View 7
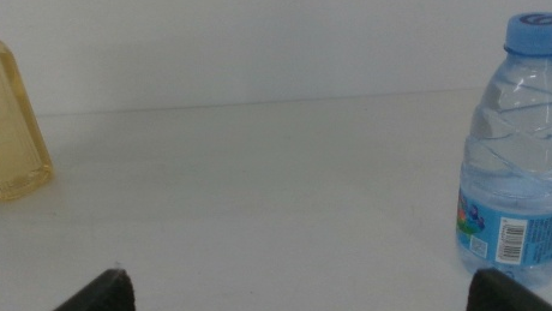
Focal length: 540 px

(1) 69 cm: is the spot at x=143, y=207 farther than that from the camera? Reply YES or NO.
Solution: NO.
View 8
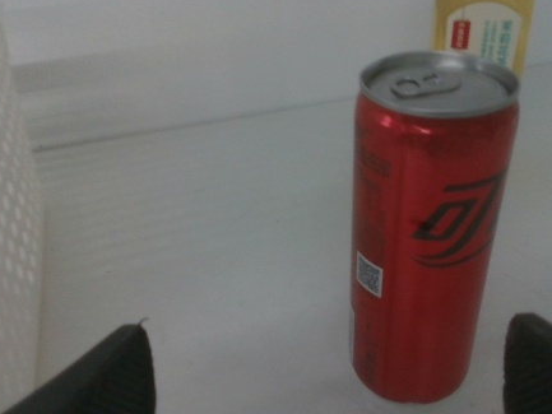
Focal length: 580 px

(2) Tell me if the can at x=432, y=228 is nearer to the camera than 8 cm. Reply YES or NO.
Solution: NO.
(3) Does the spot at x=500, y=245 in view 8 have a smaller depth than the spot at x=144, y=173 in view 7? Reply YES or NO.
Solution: YES.
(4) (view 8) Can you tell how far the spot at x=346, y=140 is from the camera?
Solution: ~48.1 cm.
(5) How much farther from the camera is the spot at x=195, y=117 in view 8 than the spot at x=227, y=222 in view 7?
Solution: 11.2 cm.
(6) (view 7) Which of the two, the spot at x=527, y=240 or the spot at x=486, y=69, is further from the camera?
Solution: The spot at x=486, y=69.
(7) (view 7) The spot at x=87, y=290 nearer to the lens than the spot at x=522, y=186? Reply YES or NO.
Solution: YES.
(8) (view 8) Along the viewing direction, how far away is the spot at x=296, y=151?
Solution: ~47.3 cm.
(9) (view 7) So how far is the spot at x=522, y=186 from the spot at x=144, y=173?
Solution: ~33.8 cm.
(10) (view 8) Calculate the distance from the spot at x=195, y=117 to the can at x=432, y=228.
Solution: ~38.3 cm.
